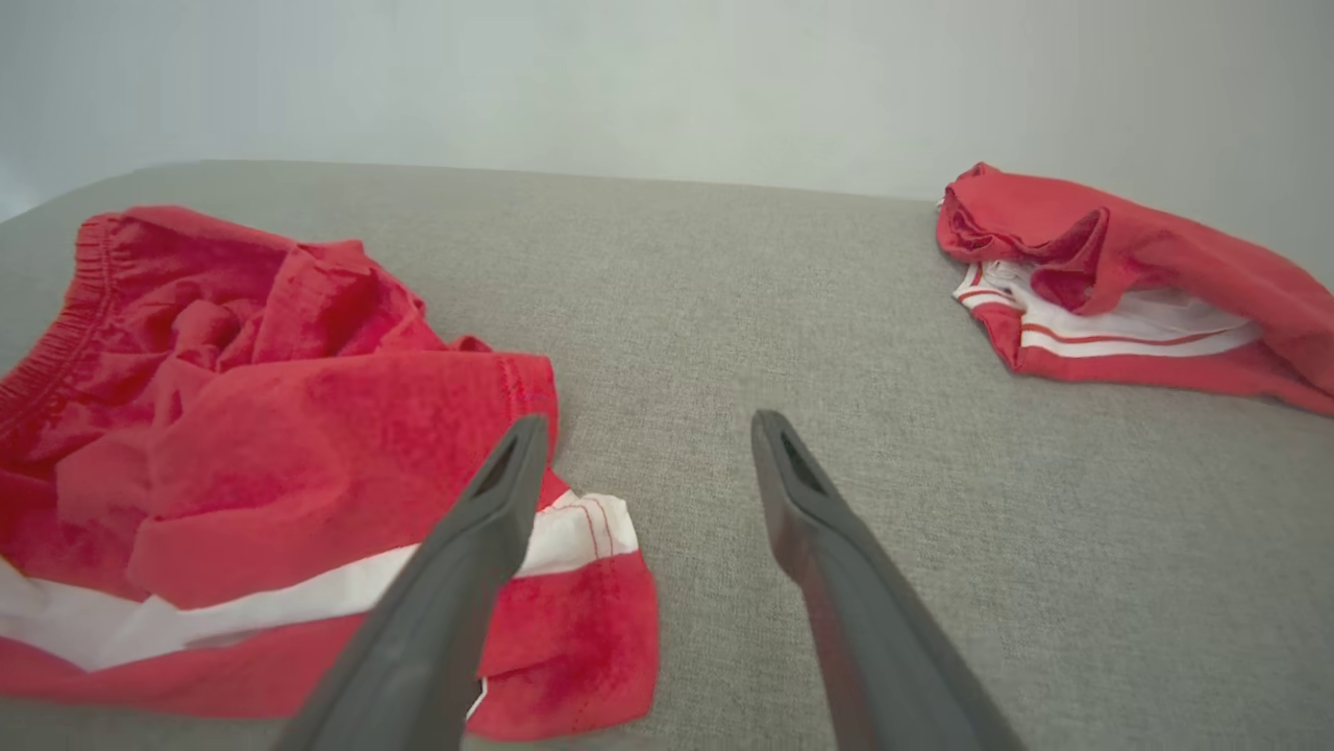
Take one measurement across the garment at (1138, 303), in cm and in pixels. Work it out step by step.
Physical span ≈ 7.6 cm
Opposite edges: (1122, 382), (1158, 210)
Apparent span = √((1158 − 1122)² + (382 − 210)²) = 176 px
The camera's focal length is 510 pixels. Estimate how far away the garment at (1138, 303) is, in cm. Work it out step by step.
Distance = focal length × physical span / apparent span = 510 × 7.6 / 176 = 22.0 cm
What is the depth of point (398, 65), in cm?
56.5
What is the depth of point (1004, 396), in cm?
22.3
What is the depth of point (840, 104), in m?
0.514
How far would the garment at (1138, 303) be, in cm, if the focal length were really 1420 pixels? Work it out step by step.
Distance = focal length × physical span / apparent span = 1420 × 7.6 / 176 = 61.3 cm
